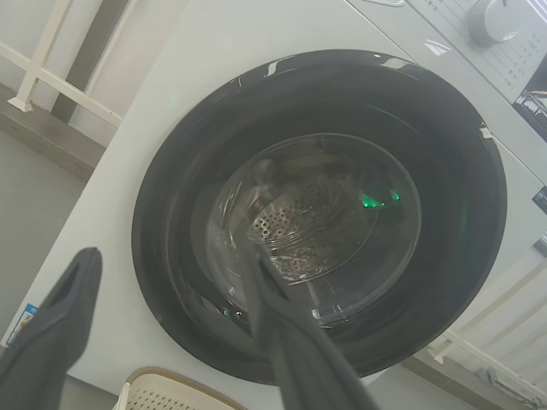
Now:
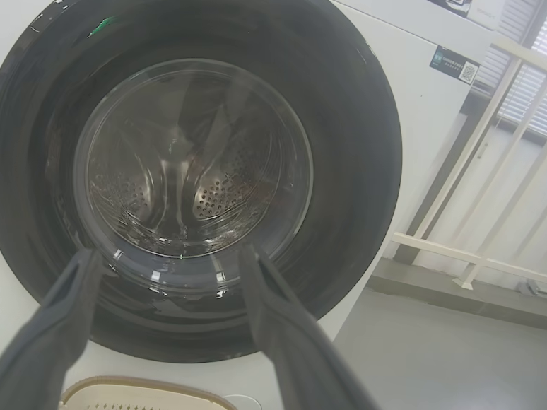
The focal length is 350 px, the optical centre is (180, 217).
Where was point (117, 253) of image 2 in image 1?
[216, 264]
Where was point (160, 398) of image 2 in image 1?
[199, 399]
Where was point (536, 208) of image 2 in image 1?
[520, 309]
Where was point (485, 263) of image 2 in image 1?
[460, 343]
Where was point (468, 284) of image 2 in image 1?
[440, 358]
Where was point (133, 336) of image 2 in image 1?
[210, 345]
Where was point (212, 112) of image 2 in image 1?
[348, 180]
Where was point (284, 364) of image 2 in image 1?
on the gripper
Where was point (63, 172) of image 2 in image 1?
[209, 193]
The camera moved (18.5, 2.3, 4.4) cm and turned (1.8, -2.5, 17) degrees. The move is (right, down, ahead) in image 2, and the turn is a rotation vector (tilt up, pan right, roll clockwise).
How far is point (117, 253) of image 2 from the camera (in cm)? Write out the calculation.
Match in image 1: (216, 264)
Lens distortion: small
Without the rotation = (216, 264) rotated by (-1.8, 2.5, -17) degrees = (245, 260)
Parallax in x = 245 - 117 = 128 px
Pixels from centre = 245 - 180 = 65 px
Depth = (focal length * move right - pixels from centre * move ahead) / parallax = (350 * 18.5 - 65 * 4.4) / 128 = (6475 - 286) / 128 = 6189 / 128 = 48.4 cm
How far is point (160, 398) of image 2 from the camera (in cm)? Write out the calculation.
Match in image 1: (199, 399)
Lens distortion: small
Without the rotation = (199, 399) rotated by (-1.8, 2.5, -17) degrees = (270, 398)
Parallax in x = 270 - 160 = 110 px
Pixels from centre = 270 - 180 = 90 px
Depth = (focal length * move right - pixels from centre * move ahead) / parallax = (350 * 18.5 - 90 * 4.4) / 110 = (6475 - 396) / 110 = 6079 / 110 = 55.3 cm
